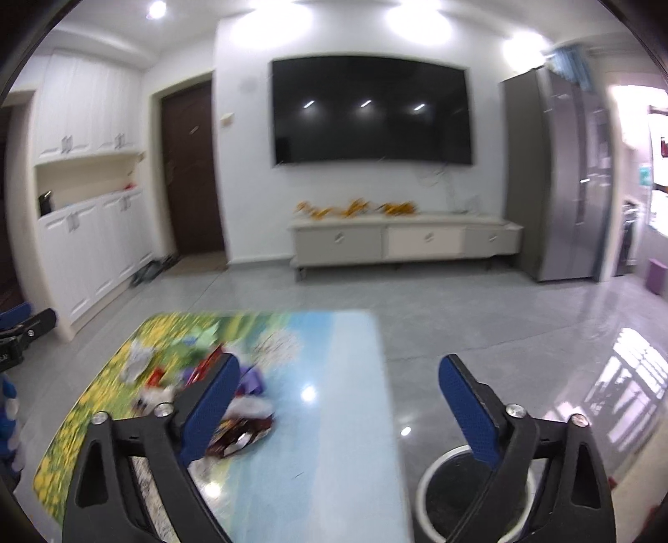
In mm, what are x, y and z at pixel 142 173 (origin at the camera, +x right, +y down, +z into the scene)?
(-2172, -1233, 2030)

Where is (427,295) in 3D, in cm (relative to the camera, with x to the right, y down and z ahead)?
(56.1, 6.6, 156.2)

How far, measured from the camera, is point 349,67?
1.393m

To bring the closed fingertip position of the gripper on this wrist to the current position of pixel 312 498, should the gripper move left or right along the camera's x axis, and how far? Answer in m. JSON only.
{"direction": "left", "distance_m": 0.029}

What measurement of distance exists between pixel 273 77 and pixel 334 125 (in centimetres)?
62.0

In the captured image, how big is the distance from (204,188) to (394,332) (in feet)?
7.956

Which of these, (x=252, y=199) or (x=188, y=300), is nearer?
(x=188, y=300)

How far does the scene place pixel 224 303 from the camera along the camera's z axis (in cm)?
159.7

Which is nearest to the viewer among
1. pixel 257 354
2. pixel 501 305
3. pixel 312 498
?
pixel 312 498

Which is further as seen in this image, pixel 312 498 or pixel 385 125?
pixel 385 125

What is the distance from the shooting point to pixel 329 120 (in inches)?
62.02

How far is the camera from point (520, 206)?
5.524 feet

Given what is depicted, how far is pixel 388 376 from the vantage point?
0.961 meters

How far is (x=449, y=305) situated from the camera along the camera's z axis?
1424mm

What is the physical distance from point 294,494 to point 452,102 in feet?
7.518

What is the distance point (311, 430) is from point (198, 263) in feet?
8.303

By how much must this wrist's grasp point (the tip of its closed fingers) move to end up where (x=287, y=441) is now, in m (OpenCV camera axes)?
(-0.065, 0.159, 0.146)

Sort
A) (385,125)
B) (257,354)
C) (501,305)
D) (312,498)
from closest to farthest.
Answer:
(312,498)
(257,354)
(501,305)
(385,125)

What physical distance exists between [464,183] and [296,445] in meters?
2.186

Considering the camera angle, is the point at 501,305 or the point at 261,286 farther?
the point at 261,286

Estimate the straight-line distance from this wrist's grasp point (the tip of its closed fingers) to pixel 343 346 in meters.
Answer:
0.326

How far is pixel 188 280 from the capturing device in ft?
6.570

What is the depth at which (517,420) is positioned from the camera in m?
0.062

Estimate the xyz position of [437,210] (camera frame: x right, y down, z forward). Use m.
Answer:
(0.806, -0.609, 1.945)

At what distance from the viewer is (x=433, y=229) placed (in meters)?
1.721

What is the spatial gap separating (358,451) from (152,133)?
3235 mm

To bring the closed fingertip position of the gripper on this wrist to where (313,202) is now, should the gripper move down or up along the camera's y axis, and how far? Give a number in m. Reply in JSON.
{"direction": "up", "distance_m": 0.666}
